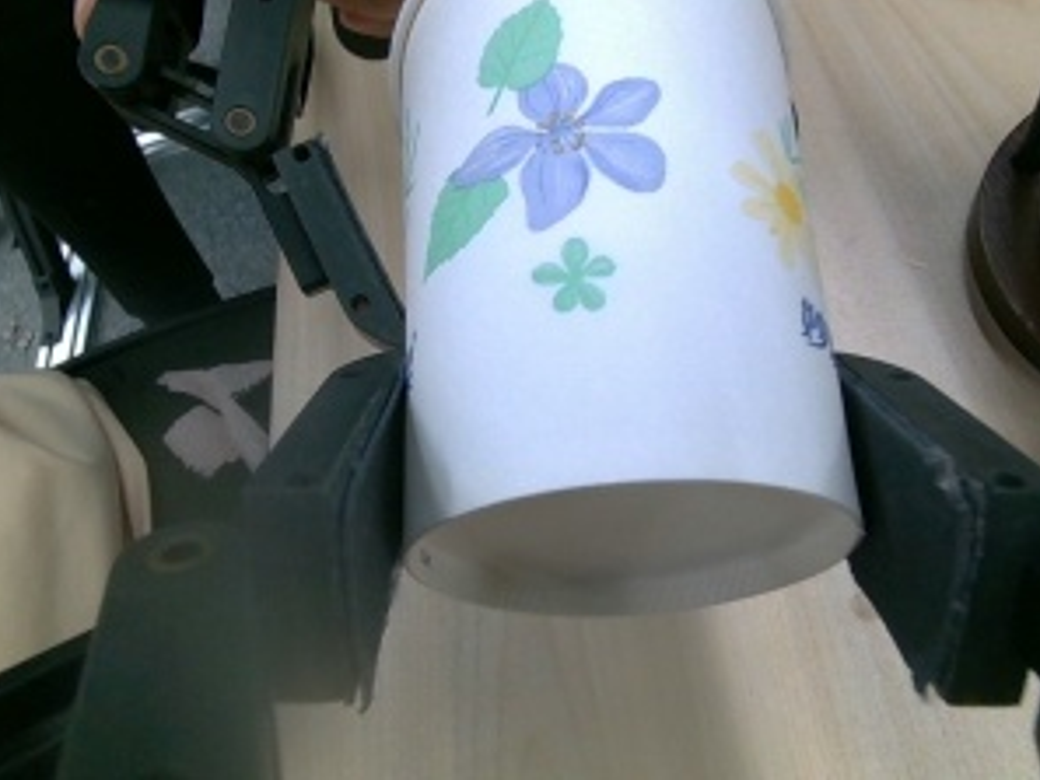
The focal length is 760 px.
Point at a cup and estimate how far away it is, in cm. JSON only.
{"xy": [614, 292], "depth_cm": 7.4}
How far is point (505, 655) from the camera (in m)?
0.186
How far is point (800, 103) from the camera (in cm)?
24.2
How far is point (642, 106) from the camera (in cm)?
8.0
